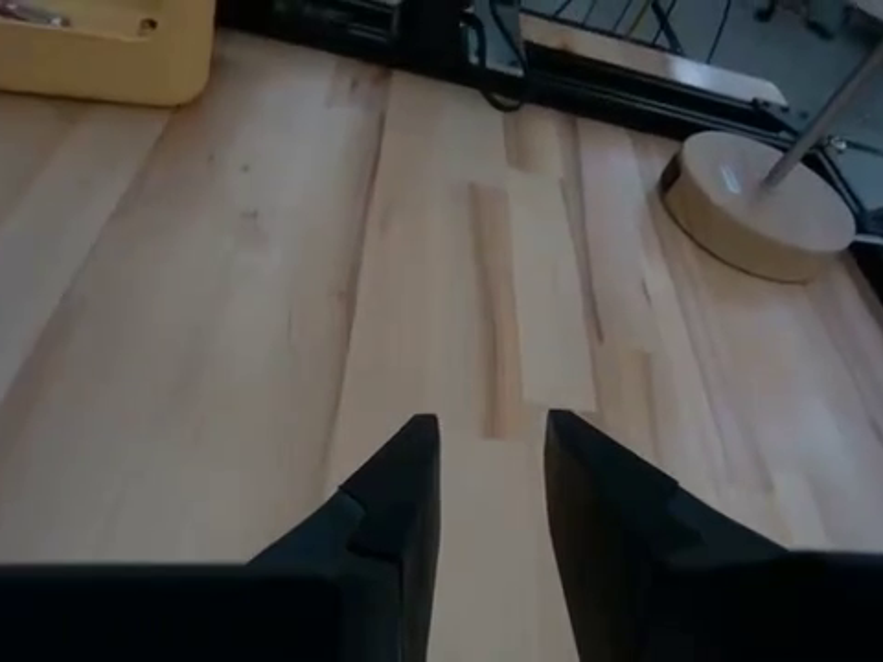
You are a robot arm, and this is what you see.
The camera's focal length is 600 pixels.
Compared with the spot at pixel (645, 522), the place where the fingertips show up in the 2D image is higher.
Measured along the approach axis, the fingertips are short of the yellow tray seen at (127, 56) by 28.8 centimetres.
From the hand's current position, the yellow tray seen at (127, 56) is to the left.
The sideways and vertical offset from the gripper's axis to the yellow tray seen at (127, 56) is 18.2 centimetres to the left and 8.6 centimetres up.
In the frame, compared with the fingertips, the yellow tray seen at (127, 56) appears higher.
